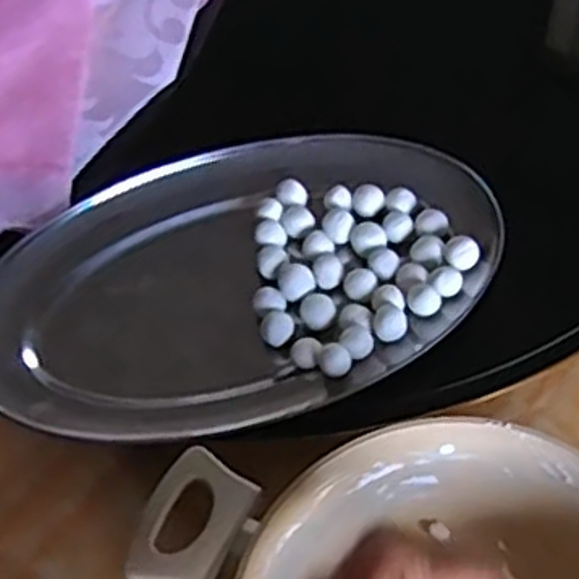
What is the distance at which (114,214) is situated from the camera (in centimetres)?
63.5

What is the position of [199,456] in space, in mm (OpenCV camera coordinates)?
(-46, 87, 484)

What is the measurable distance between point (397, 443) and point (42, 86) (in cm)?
36.3

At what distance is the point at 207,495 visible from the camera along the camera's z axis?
0.48 m

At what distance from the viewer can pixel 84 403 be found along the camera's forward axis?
0.56 meters

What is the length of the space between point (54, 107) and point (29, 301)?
5.82 inches

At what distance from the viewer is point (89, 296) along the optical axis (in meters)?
0.61

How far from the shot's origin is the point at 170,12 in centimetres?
73.5

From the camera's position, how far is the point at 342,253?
0.62m

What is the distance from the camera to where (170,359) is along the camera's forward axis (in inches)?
23.14

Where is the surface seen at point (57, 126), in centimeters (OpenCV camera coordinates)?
(-15.1, -10.4, 66.7)

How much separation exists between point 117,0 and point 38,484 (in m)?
0.36

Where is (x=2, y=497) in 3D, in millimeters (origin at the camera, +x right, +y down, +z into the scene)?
(-175, 130, 590)

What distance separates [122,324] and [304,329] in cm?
11.5

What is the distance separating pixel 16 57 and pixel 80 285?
18.0 cm

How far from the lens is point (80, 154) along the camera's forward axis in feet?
2.19

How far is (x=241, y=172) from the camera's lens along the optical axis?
0.65m

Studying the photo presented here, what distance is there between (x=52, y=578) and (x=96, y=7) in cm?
40.3
